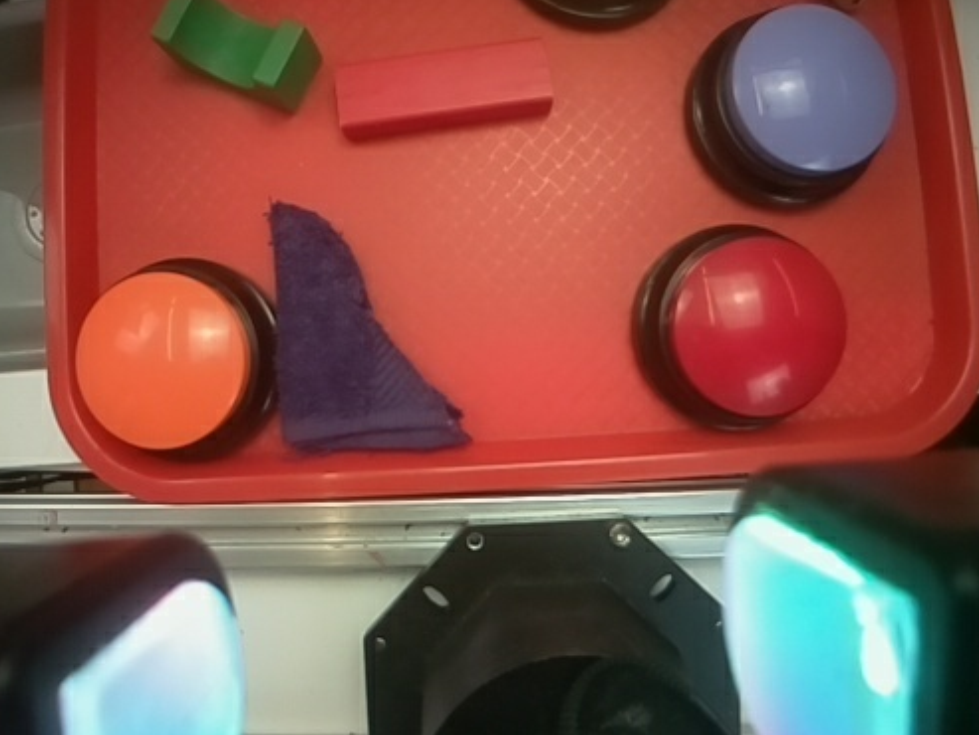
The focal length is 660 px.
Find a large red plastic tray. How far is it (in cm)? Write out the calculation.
Pixel: (507, 241)
Edges: (46, 177), (974, 177)
Size in pixels = 974 - 46 = 928 px
Real size ≈ 41.1 cm
Depth = focal length · real size / size in pixels = 660 · 41.1 / 928 = 29.2 cm
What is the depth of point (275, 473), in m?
0.276
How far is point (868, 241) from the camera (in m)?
0.289
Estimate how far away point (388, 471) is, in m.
0.277
